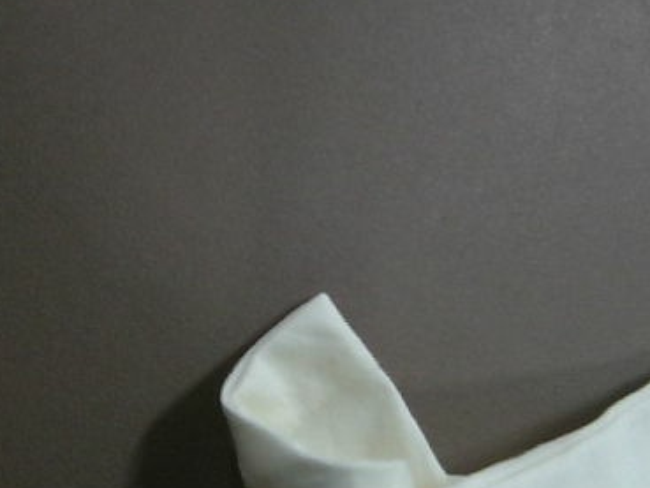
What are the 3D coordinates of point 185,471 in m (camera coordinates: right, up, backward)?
(-0.028, -0.045, -0.162)

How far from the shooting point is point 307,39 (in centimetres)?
18.2

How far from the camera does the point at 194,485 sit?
162 millimetres

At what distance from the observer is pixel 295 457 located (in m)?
0.15

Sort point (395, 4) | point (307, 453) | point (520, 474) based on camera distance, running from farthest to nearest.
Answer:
point (395, 4)
point (520, 474)
point (307, 453)

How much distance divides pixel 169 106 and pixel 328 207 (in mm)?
40

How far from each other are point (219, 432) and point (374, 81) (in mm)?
84

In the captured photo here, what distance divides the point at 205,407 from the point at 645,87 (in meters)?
0.14

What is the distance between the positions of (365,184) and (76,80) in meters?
0.06

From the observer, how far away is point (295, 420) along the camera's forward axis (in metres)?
0.16

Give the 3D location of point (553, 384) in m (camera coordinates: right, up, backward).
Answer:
(0.054, -0.033, -0.192)

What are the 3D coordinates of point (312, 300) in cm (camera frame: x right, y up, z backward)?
(-0.3, -1.2, -17.3)

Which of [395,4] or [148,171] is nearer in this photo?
[148,171]

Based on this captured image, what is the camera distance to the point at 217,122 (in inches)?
6.80

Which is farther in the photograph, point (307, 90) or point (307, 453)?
point (307, 90)

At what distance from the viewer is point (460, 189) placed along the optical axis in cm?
19.0

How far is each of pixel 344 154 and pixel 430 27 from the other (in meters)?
0.04

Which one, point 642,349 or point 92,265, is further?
point 642,349

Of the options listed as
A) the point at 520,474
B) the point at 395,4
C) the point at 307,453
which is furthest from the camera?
the point at 395,4

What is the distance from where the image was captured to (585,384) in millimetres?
195

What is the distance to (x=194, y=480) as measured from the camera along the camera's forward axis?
162mm

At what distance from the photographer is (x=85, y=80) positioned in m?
0.17

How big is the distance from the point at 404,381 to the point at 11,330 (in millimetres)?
82
